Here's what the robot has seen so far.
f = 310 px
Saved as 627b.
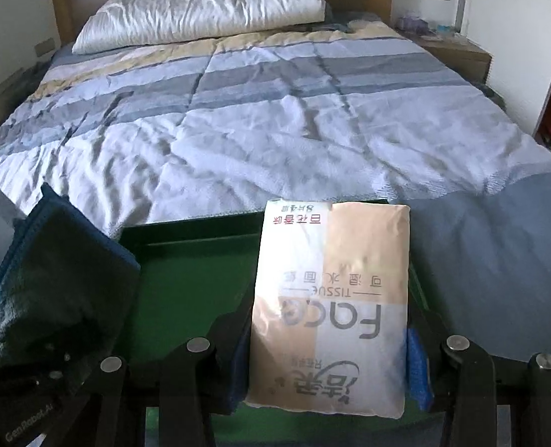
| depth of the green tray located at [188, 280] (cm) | 31 |
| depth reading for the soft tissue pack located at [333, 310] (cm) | 9 |
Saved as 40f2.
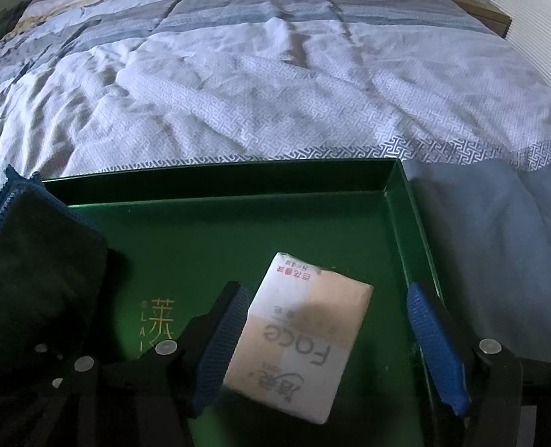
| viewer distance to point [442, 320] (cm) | 8 |
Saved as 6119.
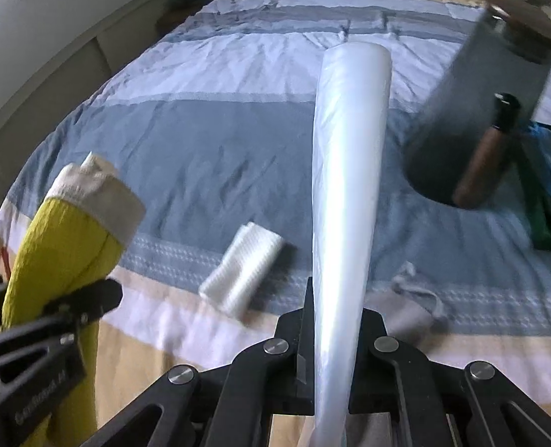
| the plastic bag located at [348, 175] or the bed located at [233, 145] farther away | bed |
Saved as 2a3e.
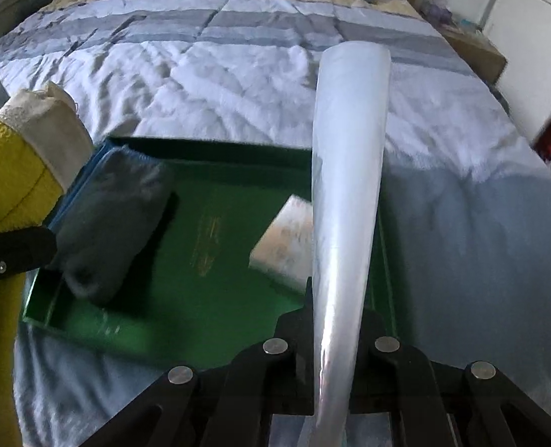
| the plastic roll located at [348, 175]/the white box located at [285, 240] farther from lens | white box |
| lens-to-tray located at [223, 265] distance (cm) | 27 |
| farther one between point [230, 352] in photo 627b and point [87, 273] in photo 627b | point [87, 273] in photo 627b |
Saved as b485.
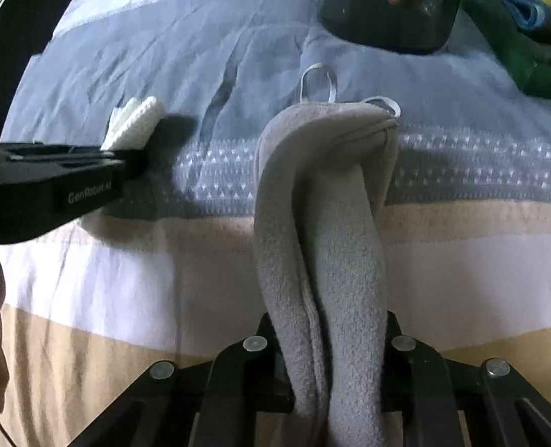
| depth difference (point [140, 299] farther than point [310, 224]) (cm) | 7 |
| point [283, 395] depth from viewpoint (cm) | 7 |
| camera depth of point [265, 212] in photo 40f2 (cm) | 21 |
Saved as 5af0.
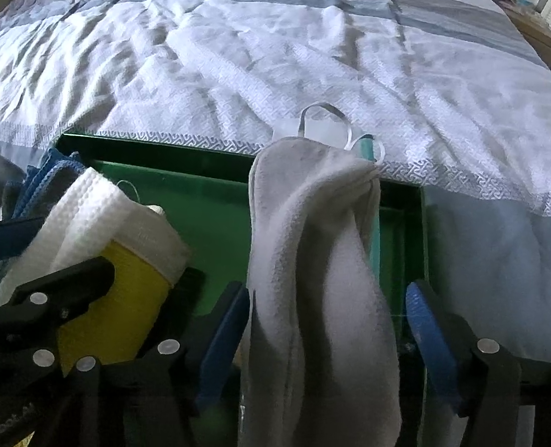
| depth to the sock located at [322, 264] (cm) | 13 |
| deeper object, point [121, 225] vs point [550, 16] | point [550, 16] |
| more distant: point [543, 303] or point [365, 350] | point [543, 303] |
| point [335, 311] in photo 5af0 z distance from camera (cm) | 12 |
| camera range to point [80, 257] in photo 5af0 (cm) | 12 |
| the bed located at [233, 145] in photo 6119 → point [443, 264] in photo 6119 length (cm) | 33 |
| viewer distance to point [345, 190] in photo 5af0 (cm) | 15 |
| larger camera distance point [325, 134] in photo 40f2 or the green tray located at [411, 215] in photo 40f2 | point [325, 134] in photo 40f2 |
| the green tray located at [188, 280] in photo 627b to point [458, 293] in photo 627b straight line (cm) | 27 |
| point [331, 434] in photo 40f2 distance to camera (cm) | 13 |
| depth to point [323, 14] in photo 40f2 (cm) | 43 |
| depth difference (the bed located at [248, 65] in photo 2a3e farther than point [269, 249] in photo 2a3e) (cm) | 23 |
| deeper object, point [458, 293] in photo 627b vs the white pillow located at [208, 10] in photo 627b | white pillow located at [208, 10] in photo 627b |
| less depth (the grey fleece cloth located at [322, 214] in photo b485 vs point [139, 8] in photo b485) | grey fleece cloth located at [322, 214] in photo b485 |
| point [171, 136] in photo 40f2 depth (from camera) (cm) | 25 |
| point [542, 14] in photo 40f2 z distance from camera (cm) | 71 |
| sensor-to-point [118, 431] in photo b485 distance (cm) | 5 |
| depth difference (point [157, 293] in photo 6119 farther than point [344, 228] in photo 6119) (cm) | 24 |
